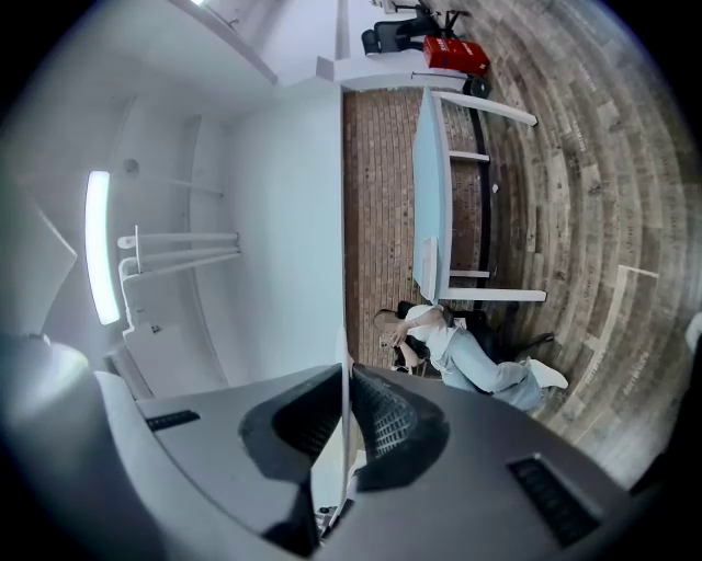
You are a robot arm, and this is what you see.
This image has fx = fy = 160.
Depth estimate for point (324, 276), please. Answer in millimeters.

1644

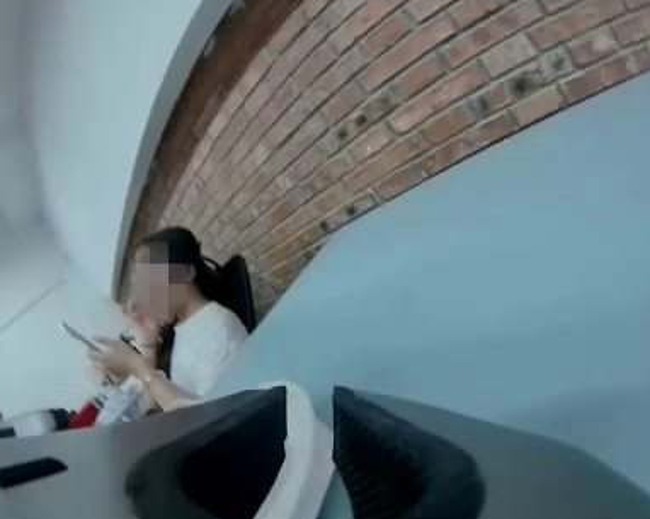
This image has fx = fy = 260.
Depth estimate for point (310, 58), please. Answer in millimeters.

543

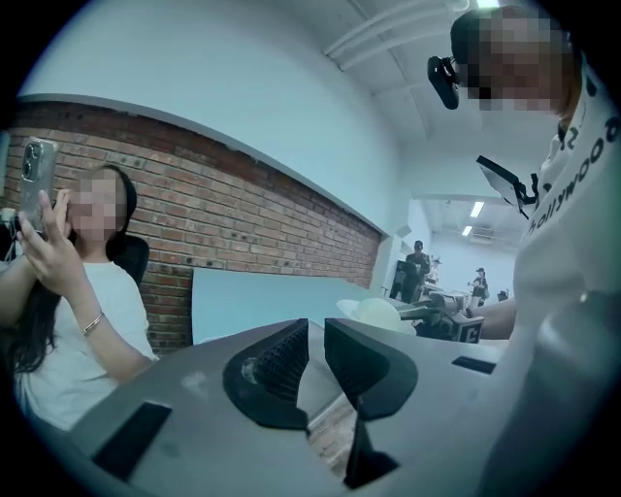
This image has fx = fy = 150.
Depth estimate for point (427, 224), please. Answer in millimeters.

4027

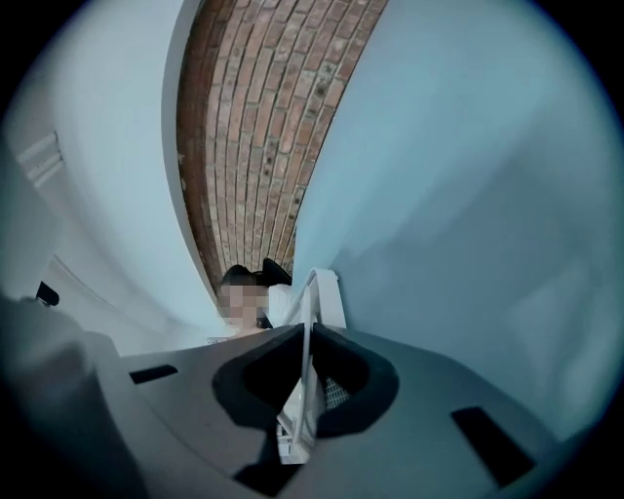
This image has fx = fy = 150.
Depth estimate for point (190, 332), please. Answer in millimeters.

2586

